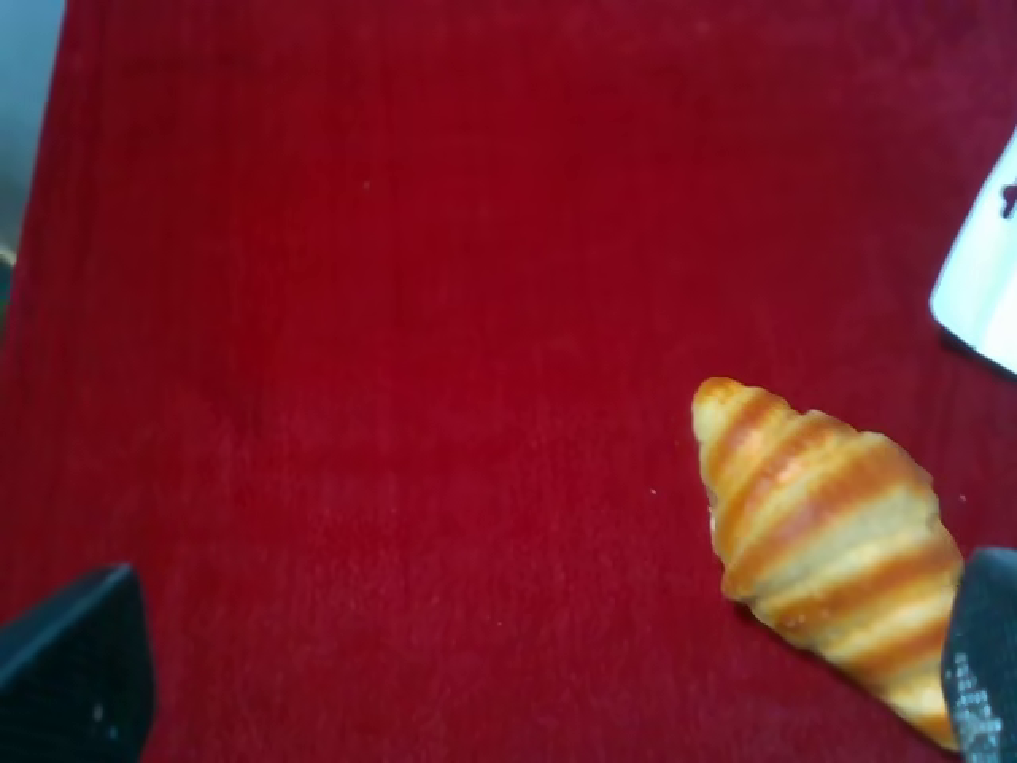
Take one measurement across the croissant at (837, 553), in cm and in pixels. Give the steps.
Actual size ≈ 7.8 cm
Edge pixels: (782, 636), (906, 453)
Size in pixels = √((906 − 782)² + (636 − 453)²) = 221 px
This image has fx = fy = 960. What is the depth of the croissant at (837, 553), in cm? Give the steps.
Depth = focal length × actual size ÷ size in pixels = 960 × 7.8 ÷ 221 = 33.9 cm
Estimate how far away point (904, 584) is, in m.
0.32
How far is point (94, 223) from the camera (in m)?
0.44
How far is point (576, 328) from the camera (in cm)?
41.1
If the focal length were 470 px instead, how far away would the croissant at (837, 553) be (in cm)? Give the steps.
Depth = focal length × actual size ÷ size in pixels = 470 × 7.8 ÷ 221 = 16.6 cm
